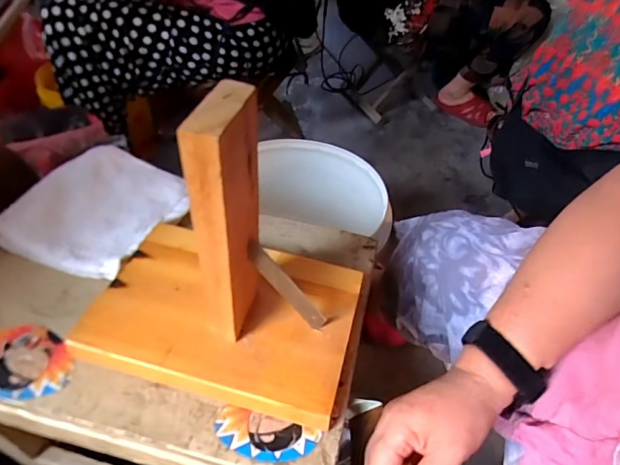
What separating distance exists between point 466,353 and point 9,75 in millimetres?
1383

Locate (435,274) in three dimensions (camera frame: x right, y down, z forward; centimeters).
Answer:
(14.0, 4.6, 48.2)

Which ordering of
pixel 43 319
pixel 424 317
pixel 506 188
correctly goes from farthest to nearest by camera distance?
pixel 506 188 → pixel 424 317 → pixel 43 319

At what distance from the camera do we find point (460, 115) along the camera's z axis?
1.391 metres

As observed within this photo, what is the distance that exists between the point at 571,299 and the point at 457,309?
16.3 centimetres

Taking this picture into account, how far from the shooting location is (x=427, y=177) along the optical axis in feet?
4.061

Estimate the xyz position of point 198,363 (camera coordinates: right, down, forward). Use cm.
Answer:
(-8.3, 9.9, 33.7)

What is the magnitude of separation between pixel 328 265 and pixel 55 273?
25.4 centimetres

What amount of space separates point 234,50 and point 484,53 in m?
0.700

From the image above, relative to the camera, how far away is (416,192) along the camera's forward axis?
47.44 inches

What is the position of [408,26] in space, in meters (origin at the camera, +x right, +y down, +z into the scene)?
(0.270, -0.561, 1.180)

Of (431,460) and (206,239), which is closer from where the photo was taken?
(206,239)

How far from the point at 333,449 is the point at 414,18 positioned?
115.5 cm

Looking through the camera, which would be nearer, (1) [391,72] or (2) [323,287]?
(2) [323,287]

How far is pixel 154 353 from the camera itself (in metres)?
0.344

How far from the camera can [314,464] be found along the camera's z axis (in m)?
0.315

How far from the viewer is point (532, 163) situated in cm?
72.5

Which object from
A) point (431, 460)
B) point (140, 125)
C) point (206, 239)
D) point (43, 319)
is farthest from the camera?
point (140, 125)

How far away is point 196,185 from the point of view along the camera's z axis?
0.242 m

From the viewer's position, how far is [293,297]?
347 millimetres

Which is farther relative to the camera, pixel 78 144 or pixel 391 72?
pixel 391 72

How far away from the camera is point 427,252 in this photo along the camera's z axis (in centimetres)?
49.4

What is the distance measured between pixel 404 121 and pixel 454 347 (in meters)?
1.055
